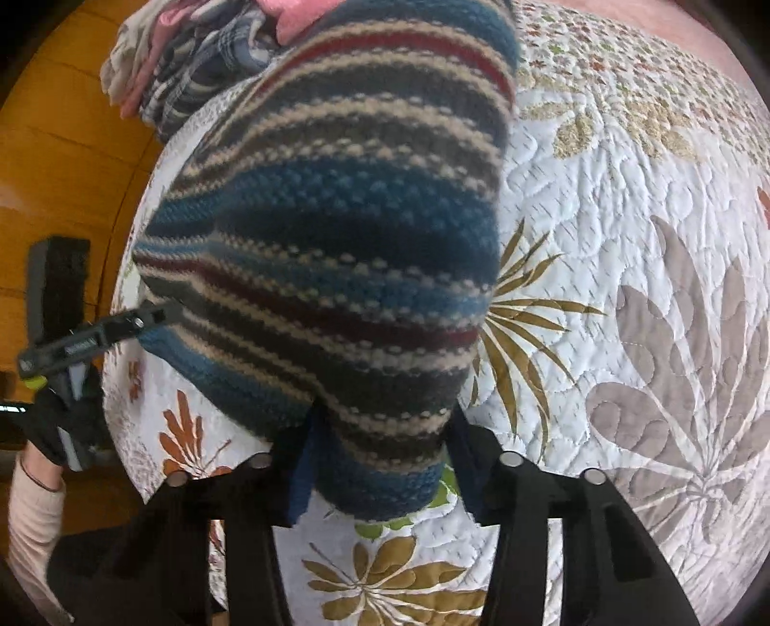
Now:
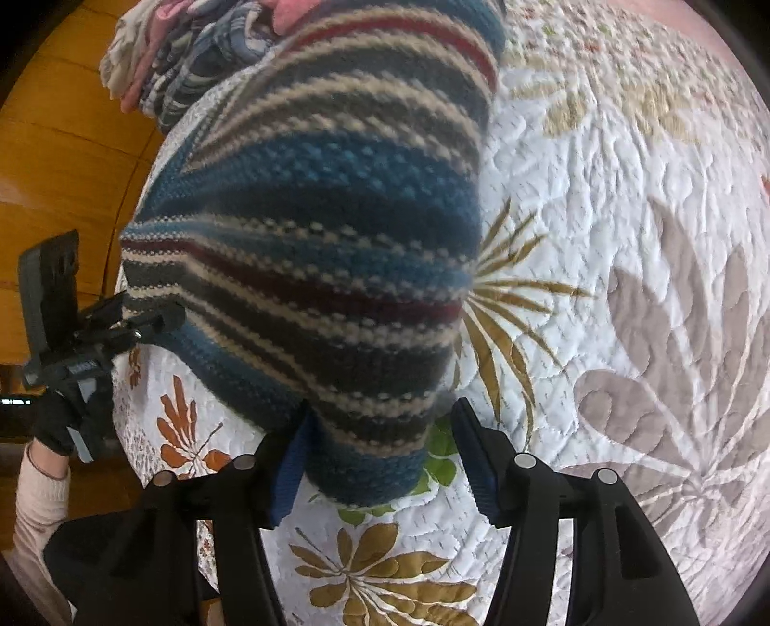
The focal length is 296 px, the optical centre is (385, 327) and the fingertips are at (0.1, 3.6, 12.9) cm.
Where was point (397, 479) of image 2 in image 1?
[415, 494]
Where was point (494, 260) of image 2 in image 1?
[510, 279]
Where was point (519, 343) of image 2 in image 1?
[534, 359]
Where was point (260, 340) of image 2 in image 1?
[278, 360]
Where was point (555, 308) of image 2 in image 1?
[568, 326]
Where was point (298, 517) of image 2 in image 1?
[312, 532]
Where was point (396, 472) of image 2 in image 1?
[414, 487]
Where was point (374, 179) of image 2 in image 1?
[406, 211]
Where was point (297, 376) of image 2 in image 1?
[317, 395]
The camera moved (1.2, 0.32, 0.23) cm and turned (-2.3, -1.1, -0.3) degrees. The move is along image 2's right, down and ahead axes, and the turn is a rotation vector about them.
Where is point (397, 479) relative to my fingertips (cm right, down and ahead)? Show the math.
Match in image 1: (415, 494)
Lens distortion: too large to triangulate
Depth by eye ≈ 11.3 cm
Right of the camera ≈ 0.5 cm
Down from the camera ≈ 6.4 cm
From the fingertips = (right, down, depth) − fingertips = (0.5, 6.4, 11.3) − (0.1, 3.6, 12.9) = (0.4, 2.8, -1.6) cm
Between the fingers? no
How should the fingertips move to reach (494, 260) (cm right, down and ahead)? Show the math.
Match in image 1: (510, 279)
Lens distortion: too large to triangulate
Depth by eye ≈ 12.3 cm
Right of the camera ≈ 4.9 cm
Down from the camera ≈ -3.0 cm
From the fingertips = (right, down, depth) − fingertips = (4.9, -3.0, 12.3) − (0.1, 3.6, 12.9) = (4.8, -6.6, -0.6) cm
Between the fingers? no
